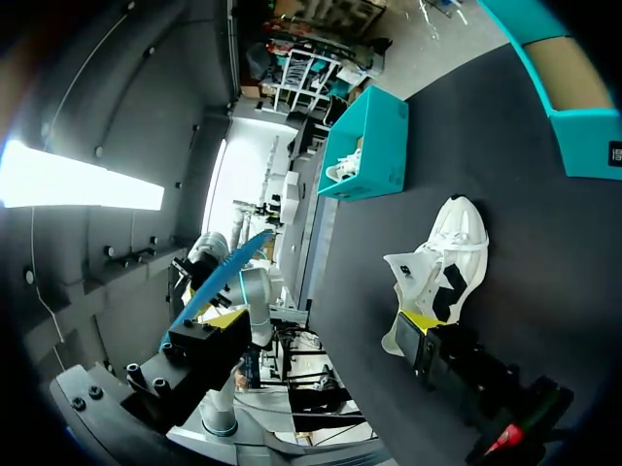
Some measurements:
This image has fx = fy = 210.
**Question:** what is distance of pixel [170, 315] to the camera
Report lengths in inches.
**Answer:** 151.8

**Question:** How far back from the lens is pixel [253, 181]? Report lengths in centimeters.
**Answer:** 434.1

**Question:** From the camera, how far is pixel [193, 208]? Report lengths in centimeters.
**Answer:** 409.0

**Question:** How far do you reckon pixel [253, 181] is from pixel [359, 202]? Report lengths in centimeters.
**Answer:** 417.0

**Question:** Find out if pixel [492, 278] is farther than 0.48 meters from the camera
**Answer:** no

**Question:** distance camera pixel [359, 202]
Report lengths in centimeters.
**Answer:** 75.0

